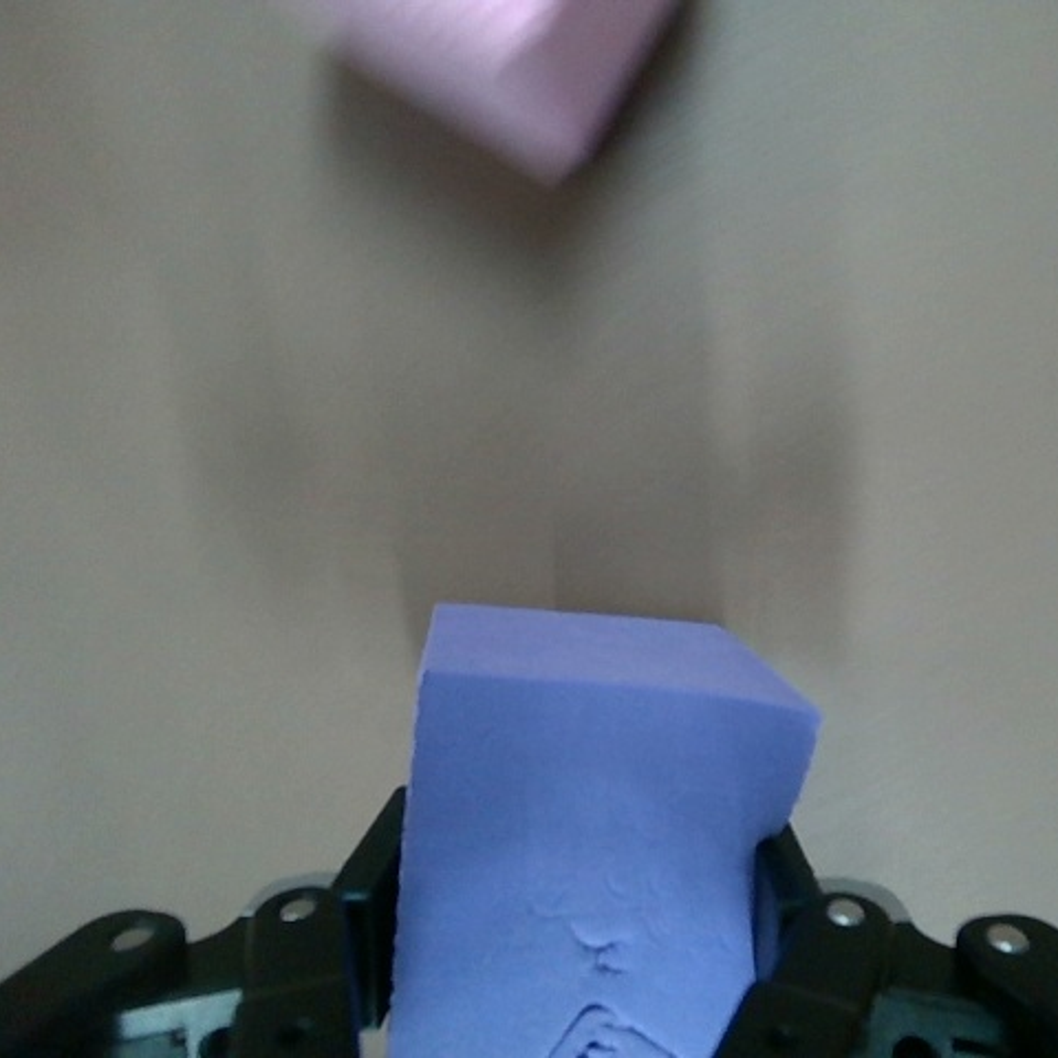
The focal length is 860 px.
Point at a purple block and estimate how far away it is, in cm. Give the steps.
Position in the image: (605, 761)
Edge pixels: (407, 829), (752, 855)
Size in pixels = sqrt((752 - 407)**2 + (855 - 829)**2) = 346 px
Real size ~ 5.0 cm
Depth = focal length * real size / size in pixels = 860 * 5.0 / 346 = 12.4 cm
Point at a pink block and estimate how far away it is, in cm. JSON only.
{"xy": [527, 76], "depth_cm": 13.0}
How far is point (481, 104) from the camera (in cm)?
16.1
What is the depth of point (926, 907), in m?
0.199
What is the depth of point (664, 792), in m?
0.122
